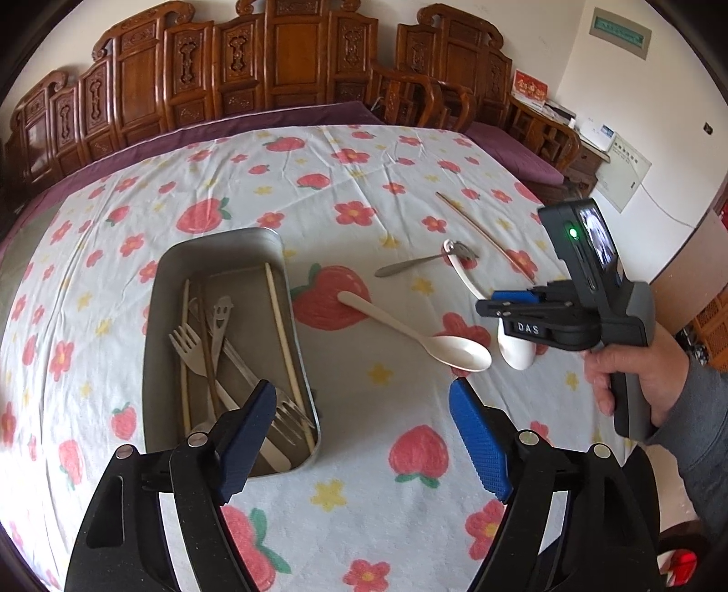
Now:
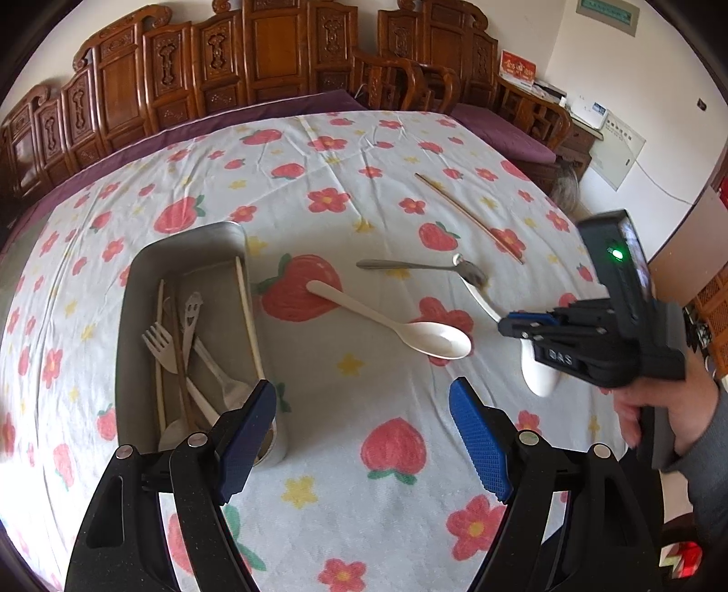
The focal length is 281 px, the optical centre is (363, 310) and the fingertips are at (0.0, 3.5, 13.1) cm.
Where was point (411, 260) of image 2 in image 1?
[434, 276]
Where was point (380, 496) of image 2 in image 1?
[405, 499]
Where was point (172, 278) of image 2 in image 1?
[198, 280]
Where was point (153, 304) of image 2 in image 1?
[179, 304]
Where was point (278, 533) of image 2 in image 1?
[305, 536]
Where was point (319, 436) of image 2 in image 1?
[349, 441]
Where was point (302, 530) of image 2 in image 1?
[330, 533]
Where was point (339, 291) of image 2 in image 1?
[368, 302]
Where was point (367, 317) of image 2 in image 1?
[395, 329]
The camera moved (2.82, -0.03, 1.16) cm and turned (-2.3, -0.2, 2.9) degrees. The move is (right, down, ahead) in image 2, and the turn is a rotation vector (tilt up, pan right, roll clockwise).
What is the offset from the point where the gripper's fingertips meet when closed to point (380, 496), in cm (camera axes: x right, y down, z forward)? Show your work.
In image 1: (405, 499)
Lens distortion: too large to triangulate
Estimated depth ≈ 17.2 cm
Right of the camera ≈ 1.2 cm
Down from the camera ≈ 13.6 cm
Offset = (right, down, depth) − fingertips = (1.2, 13.6, 17.2) − (0.0, 3.5, 13.1) = (1.2, 10.1, 4.1) cm
Between the fingers? no
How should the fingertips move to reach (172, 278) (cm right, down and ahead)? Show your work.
In image 1: (198, 280)
Lens distortion: too large to triangulate
Estimated depth ≈ 24.5 cm
Right of the camera ≈ -20.2 cm
Down from the camera ≈ -3.3 cm
Offset = (right, down, depth) − fingertips = (-20.2, -3.3, 24.5) − (0.0, 3.5, 13.1) = (-20.2, -6.8, 11.4) cm
Between the fingers? no
